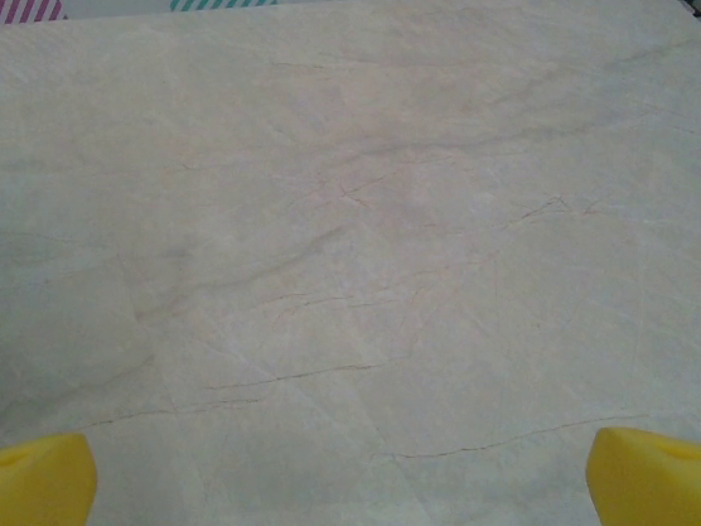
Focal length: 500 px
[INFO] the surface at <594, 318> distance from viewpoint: 7.5 inches.
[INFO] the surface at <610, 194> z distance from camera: 9.1 inches.
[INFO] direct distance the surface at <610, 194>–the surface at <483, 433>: 5.3 inches.
